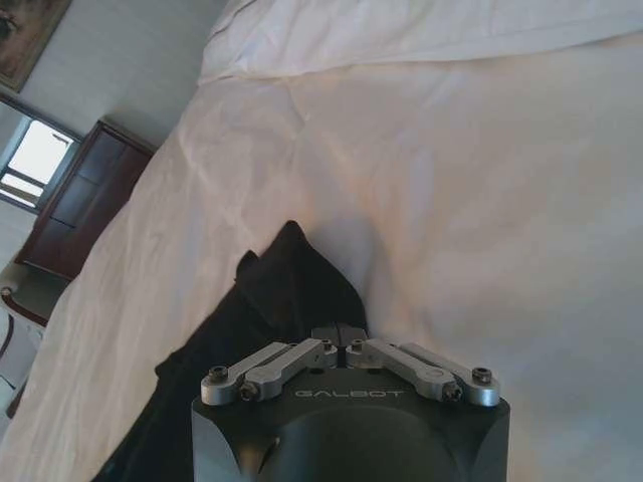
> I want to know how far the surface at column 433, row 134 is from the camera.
~28.3 centimetres
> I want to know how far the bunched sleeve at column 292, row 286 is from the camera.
~30.2 centimetres
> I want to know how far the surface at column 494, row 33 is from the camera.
~24.1 centimetres
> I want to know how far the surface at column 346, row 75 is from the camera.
~45.2 centimetres
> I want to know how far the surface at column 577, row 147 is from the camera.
~19.4 centimetres
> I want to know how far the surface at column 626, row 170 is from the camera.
~17.1 centimetres
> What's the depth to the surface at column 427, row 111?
~30.0 centimetres
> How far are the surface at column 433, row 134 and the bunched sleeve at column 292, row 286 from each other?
~15.3 centimetres
